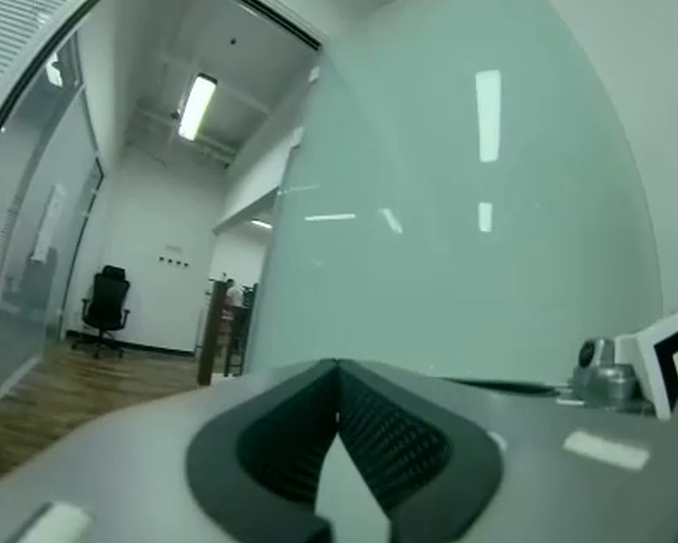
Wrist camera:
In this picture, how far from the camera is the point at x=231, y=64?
approx. 198.7 centimeters
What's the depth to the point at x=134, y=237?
approx. 271.6 centimeters
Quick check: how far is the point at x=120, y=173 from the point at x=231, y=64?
approx. 198.2 centimeters
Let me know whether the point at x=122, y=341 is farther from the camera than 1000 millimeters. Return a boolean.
true
